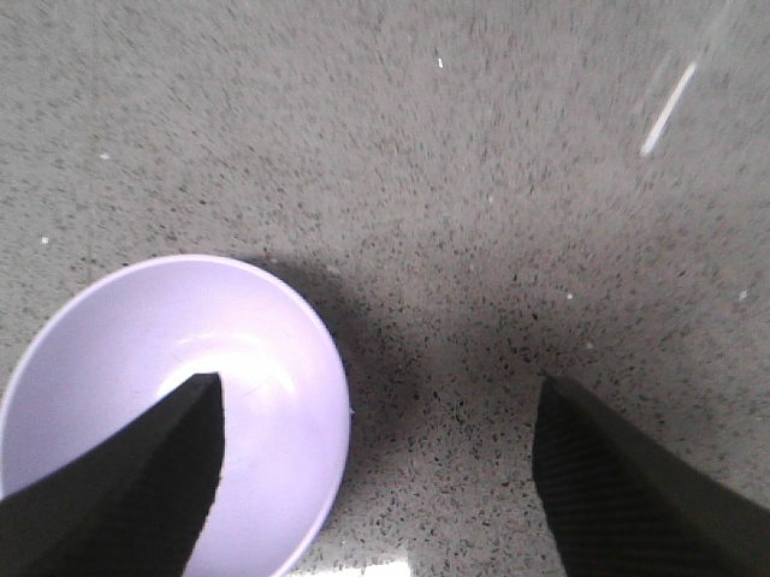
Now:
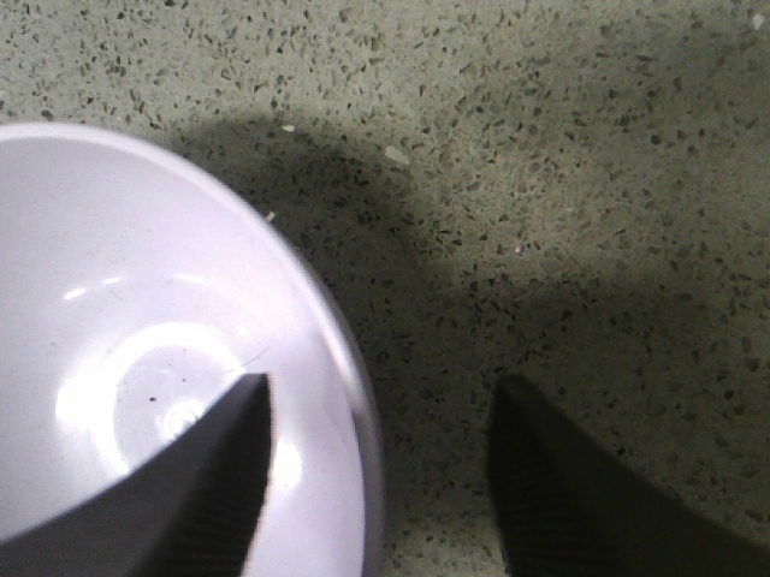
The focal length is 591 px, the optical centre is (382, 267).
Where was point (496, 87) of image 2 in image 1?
[380, 233]
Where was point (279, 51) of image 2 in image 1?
[266, 223]
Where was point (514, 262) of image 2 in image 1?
[398, 316]
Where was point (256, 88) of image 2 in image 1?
[254, 242]
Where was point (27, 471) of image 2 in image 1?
hidden
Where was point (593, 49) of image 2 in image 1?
[423, 215]
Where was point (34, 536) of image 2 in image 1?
on the gripper
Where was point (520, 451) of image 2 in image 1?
on the gripper
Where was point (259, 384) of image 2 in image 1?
on the gripper
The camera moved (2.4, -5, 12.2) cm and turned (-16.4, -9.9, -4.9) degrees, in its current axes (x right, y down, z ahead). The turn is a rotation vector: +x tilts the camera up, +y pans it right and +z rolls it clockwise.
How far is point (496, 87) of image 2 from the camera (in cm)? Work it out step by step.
Same point in image 1: (380, 233)
Lens distortion: small
Without the rotation = (380, 233) rotated by (16.4, 9.9, 4.9) degrees = (498, 58)
Disparity in y = 58 - 87 = -29 px
Pixels from centre = 58 - 267 = -209 px
Depth = (focal length * move down - pixels from centre * move ahead) / disparity = (591 * (-5) - (-209) * 12.2) / (-29) = (-2955 - (-2549.8)) / (-29) = -405.2 / (-29) = 14.0 cm
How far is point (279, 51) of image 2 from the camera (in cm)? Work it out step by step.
Same point in image 1: (266, 223)
Lens distortion: small
Without the rotation = (266, 223) rotated by (16.4, 9.9, 4.9) degrees = (378, 40)
Disparity in x = 378 - 279 = 99 px
Pixels from centre = 378 - 382 = -4 px
Depth = (focal length * move right - pixels from centre * move ahead) / disparity = (591 * 2.4 - (-4) * 12.2) / 99 = (1418.4 - (-48.8)) / 99 = 1467.2 / 99 = 14.8 cm
